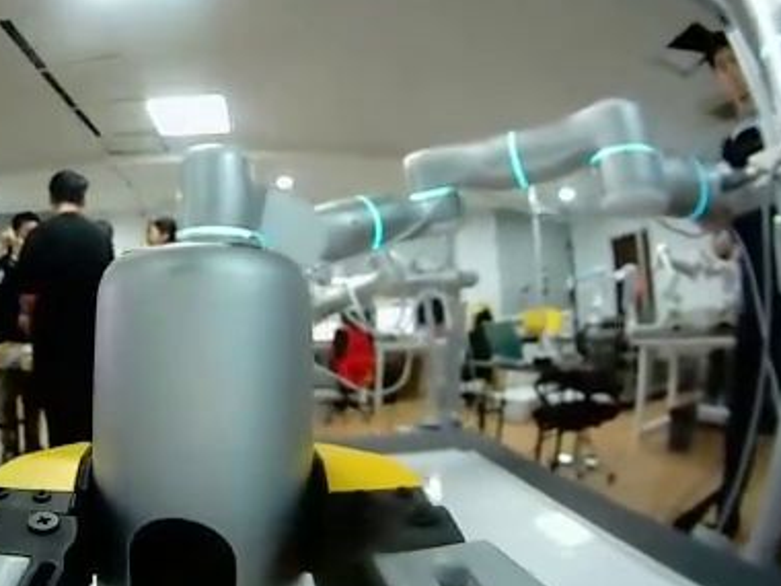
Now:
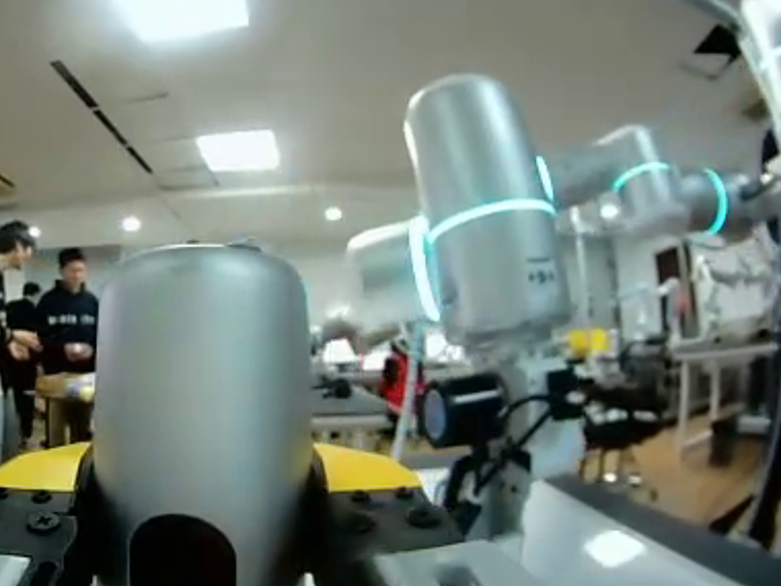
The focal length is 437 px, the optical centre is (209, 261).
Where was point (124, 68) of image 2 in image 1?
[74, 28]
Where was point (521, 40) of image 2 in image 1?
[488, 16]
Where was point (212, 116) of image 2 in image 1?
[163, 78]
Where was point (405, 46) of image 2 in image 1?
[367, 14]
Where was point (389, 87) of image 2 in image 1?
[348, 55]
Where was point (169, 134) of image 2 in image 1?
[118, 96]
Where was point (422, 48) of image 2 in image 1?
[384, 17]
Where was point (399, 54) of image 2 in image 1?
[360, 22]
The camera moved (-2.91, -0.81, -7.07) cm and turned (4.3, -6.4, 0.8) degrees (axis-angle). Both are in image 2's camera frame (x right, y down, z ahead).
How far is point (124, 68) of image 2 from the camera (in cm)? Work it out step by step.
Match in image 1: (74, 28)
Lens distortion: too large to triangulate
Depth by eye ≈ 246.9 cm
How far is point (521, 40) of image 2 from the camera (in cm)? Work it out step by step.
Match in image 1: (488, 16)
Lens distortion: too large to triangulate
Depth by eye ≈ 185.2 cm
